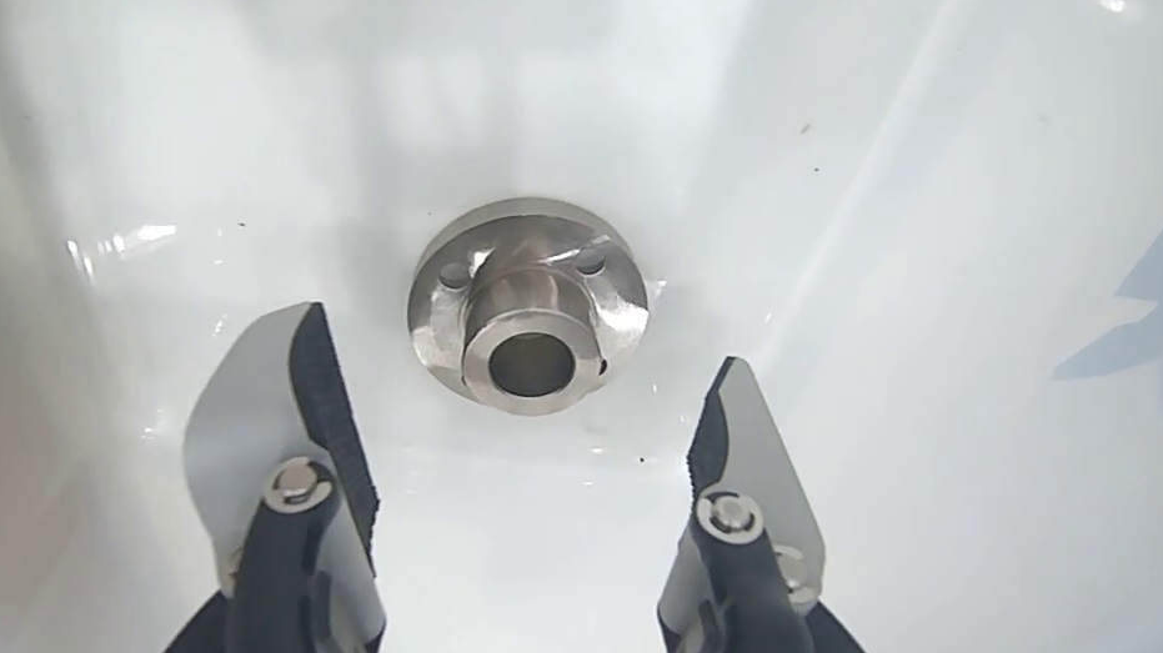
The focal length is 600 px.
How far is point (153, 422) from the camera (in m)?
0.16
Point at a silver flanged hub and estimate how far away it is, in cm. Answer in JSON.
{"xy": [529, 299], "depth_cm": 12.1}
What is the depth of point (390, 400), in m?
0.16
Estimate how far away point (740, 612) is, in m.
0.08
